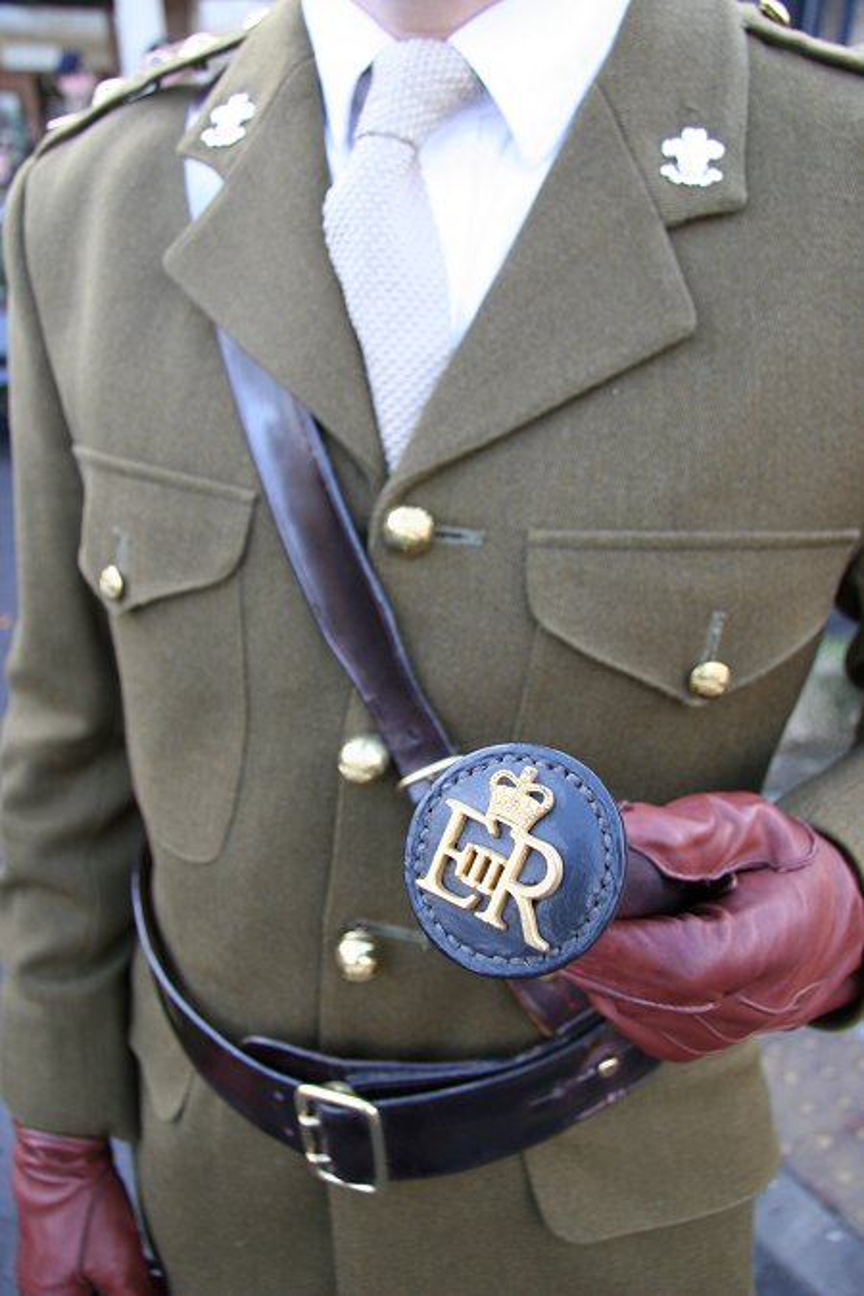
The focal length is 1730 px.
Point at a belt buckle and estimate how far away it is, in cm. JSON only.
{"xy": [319, 1137], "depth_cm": 75.6}
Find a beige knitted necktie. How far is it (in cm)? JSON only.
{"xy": [398, 229], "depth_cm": 69.4}
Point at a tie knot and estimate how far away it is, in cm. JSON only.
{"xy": [415, 89], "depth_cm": 69.7}
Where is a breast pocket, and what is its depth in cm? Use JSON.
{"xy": [173, 638], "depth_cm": 75.3}
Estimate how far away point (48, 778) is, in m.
0.852
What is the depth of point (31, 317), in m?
0.802
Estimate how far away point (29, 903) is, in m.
0.870
